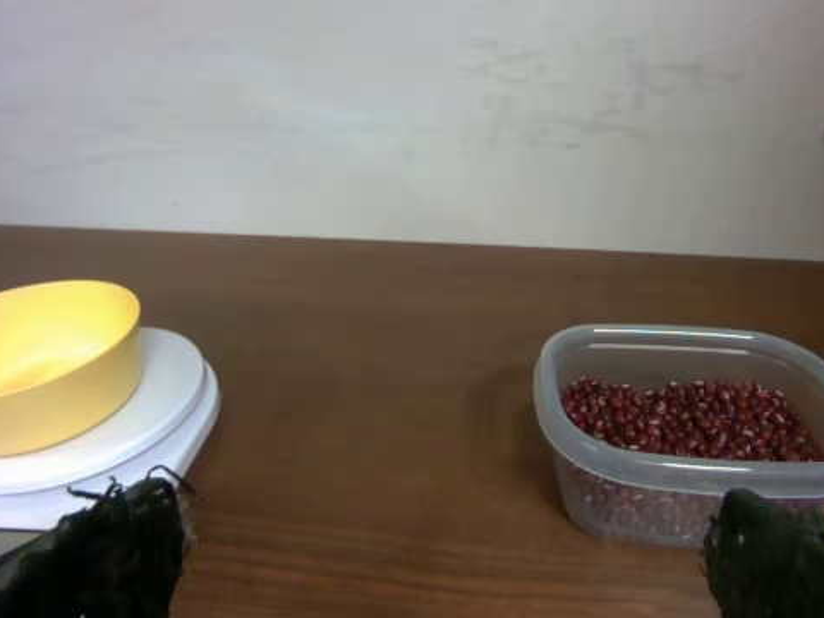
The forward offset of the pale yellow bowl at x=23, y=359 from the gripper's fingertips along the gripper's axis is 22.2 cm.
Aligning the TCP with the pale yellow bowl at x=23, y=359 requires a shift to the left.
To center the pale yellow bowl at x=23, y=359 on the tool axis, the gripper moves 26.5 cm left and 9.8 cm down.
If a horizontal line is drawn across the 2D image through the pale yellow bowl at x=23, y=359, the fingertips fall below it.
